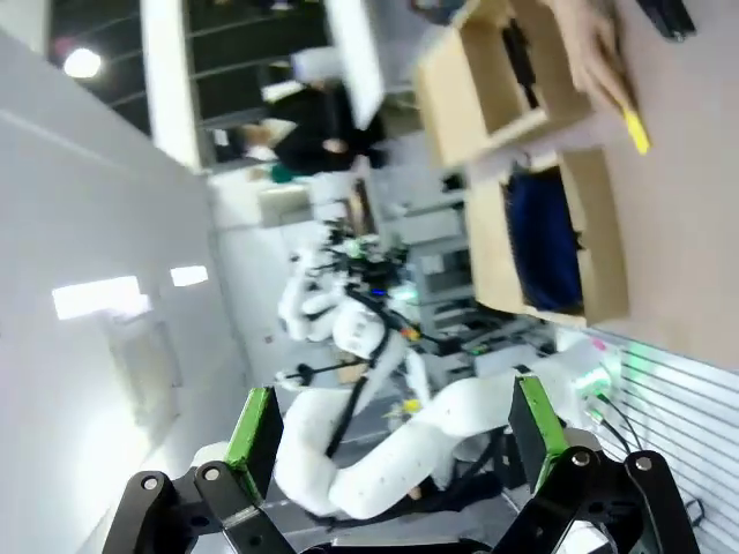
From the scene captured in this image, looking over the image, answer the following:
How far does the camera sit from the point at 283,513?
3.966m

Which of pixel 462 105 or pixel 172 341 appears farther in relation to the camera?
pixel 172 341

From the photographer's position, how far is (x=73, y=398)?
1666mm

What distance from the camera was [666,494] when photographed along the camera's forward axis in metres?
0.074

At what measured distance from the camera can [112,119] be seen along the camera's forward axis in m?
2.789

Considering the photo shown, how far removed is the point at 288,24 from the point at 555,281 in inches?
248.95

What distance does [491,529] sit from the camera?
3.652 metres

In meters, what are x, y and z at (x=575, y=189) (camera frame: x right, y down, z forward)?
(0.275, -0.127, 0.507)

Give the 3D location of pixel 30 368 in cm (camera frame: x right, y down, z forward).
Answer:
(-149.5, 37.0, 139.7)

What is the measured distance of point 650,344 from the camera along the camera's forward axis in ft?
1.651

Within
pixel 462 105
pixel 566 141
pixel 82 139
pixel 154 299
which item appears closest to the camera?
pixel 566 141

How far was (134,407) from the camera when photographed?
2290mm

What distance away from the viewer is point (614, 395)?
2.538 ft

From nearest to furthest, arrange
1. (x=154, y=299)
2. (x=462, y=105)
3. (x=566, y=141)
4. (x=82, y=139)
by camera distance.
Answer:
(x=566, y=141)
(x=462, y=105)
(x=82, y=139)
(x=154, y=299)

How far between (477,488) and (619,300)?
2.683 meters

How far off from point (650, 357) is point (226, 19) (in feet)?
21.843

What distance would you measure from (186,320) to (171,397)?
1.007 m

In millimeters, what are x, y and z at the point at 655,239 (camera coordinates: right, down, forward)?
(371, -59, 456)

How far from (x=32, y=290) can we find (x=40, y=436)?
0.691 m

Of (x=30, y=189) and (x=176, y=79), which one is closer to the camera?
(x=30, y=189)

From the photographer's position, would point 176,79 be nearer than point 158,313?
No

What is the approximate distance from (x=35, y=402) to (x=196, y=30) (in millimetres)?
5784

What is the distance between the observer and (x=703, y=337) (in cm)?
39.9
